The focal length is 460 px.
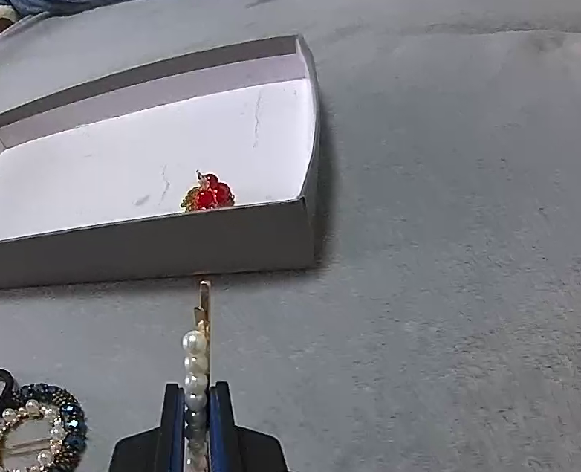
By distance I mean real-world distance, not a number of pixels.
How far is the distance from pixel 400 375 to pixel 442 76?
24.5 centimetres

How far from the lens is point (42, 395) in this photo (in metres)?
0.159

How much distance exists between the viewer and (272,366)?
0.160m

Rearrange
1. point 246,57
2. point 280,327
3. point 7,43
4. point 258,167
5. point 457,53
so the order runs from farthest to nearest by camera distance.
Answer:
1. point 7,43
2. point 457,53
3. point 246,57
4. point 258,167
5. point 280,327

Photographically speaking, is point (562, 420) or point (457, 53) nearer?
point (562, 420)

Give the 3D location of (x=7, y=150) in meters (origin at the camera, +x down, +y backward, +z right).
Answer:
(-0.087, -0.358, -0.254)

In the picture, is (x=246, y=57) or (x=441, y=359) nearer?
(x=441, y=359)

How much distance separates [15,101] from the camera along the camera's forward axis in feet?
1.603

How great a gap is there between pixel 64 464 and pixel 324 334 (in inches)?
4.26

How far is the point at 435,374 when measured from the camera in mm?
147

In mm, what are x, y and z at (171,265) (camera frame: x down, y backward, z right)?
(13, -193, -51)

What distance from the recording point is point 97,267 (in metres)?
0.195

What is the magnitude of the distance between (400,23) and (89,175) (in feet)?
1.085

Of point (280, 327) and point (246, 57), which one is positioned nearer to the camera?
point (280, 327)

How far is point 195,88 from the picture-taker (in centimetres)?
33.2

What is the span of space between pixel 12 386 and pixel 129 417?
0.062m

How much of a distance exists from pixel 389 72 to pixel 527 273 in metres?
0.209

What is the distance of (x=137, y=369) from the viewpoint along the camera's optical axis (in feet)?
0.545

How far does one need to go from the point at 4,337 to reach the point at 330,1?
0.508m

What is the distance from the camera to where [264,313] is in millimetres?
179

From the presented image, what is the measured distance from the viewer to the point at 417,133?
0.847ft

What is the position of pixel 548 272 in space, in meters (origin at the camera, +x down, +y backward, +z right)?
(0.012, -0.169, 0.110)

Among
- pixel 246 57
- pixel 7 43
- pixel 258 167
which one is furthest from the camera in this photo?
pixel 7 43
